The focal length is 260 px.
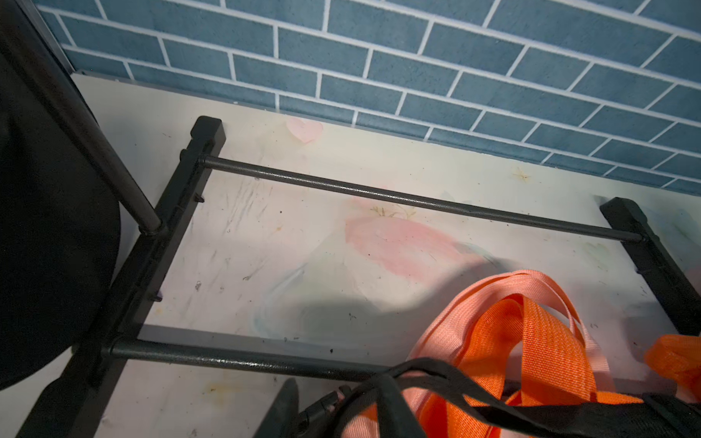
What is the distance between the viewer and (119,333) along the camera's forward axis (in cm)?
17.3

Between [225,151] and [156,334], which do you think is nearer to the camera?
[156,334]

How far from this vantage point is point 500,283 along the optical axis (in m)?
0.225

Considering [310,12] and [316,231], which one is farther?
[310,12]

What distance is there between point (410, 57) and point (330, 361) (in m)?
0.334

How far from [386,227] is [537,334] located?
0.157m

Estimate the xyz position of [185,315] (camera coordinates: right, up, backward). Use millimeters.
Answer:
(-132, -72, -195)

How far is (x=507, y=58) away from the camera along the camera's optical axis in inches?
13.47

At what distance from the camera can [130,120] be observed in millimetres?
293

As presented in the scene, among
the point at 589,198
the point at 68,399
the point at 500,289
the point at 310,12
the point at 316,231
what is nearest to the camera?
the point at 68,399

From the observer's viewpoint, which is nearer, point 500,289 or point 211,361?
point 211,361

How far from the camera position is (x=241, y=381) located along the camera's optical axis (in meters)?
0.181

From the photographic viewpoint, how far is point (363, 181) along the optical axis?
1.059 feet

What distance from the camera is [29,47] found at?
0.354ft

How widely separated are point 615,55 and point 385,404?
1.561ft

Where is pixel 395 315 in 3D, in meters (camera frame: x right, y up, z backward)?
(0.041, -0.084, -0.237)

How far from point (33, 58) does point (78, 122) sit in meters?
0.029

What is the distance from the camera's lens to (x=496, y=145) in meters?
0.445

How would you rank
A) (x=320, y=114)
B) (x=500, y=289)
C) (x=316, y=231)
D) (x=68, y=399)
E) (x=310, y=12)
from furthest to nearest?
(x=320, y=114) → (x=310, y=12) → (x=316, y=231) → (x=500, y=289) → (x=68, y=399)

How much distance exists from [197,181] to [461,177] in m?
0.331

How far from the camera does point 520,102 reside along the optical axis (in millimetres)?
388

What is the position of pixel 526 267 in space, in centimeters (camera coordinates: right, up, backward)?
(20.5, -5.4, -31.0)

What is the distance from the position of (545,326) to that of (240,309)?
22.5 centimetres
